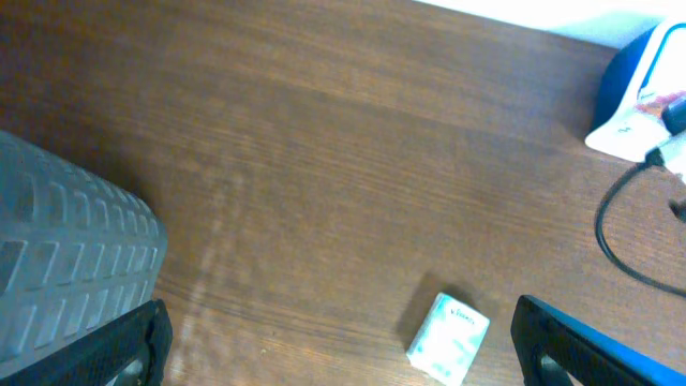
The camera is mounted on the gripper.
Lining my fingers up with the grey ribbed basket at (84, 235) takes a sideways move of 168 mm left.
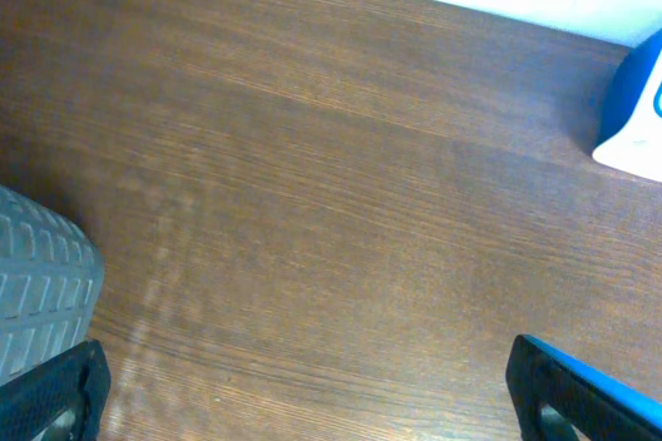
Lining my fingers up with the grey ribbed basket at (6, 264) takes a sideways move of 169 mm left.
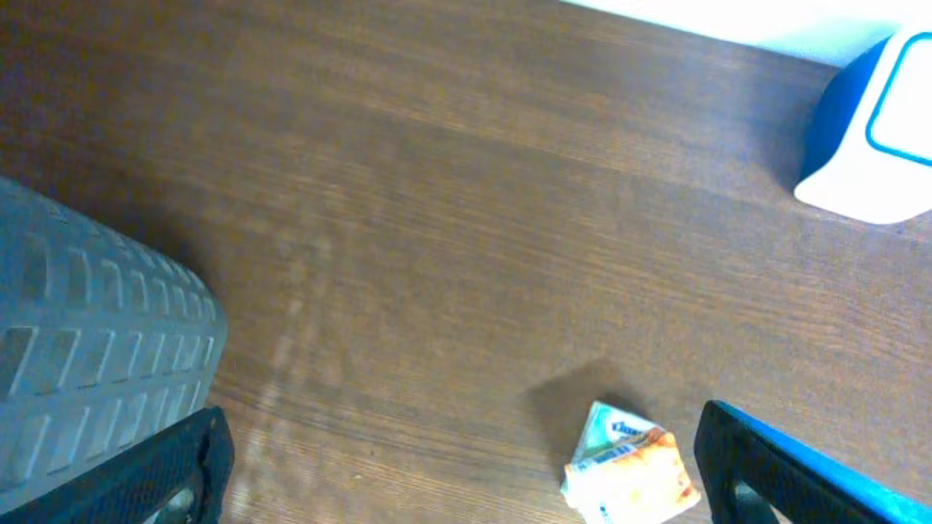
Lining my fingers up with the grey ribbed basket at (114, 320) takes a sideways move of 169 mm left.
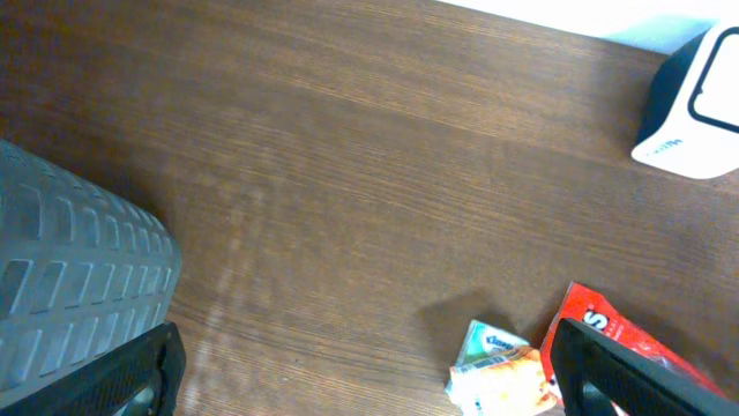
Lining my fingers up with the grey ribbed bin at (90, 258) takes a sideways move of 170 mm left.
